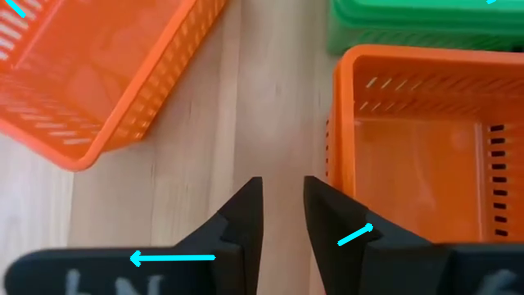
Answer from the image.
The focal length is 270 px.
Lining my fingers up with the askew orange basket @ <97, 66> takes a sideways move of 0.111 m to the left.
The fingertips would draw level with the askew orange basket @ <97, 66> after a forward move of 0.071 m.
